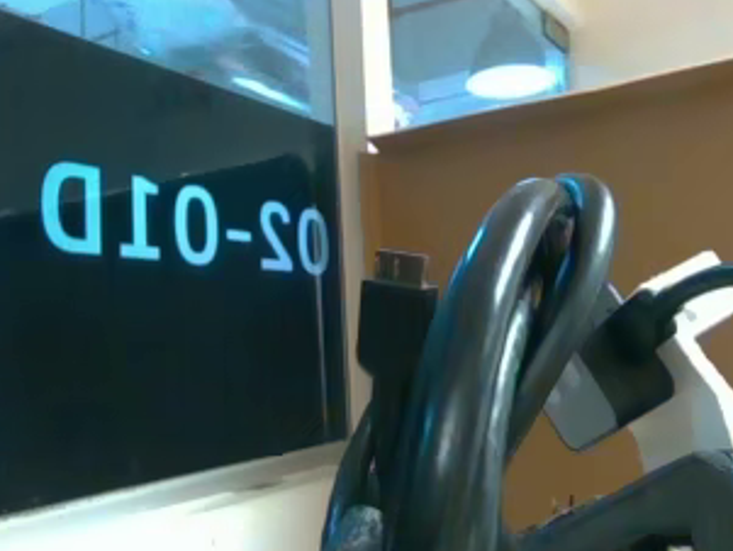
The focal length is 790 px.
(1) Now find how far the spot at [269, 347] is from the spot at [663, 28].
A: 146 centimeters
B: 93 centimeters
C: 59 centimeters
Solution: A
(2) The spot at [269, 347] and the spot at [140, 332]: which of them is farther from the lens?
A: the spot at [269, 347]
B: the spot at [140, 332]
Solution: A
(3) how much farther is the spot at [281, 488] compared to the spot at [52, 525]
A: 21 centimeters
B: 12 centimeters
Solution: A
(4) Please report how much more distance separates the camera from the spot at [239, 232] than from the spot at [719, 520].
A: 19 centimeters
B: 39 centimeters
C: 79 centimeters
D: 9 centimeters
Solution: C
(5) From the camera, how far is the spot at [663, 28]?
A: 546 centimeters
B: 192 centimeters
C: 385 centimeters
D: 272 centimeters
Solution: B
(6) Q: distance between the spot at [281, 488] and the spot at [239, 232]?
A: 30 centimeters
B: 20 centimeters
Solution: A
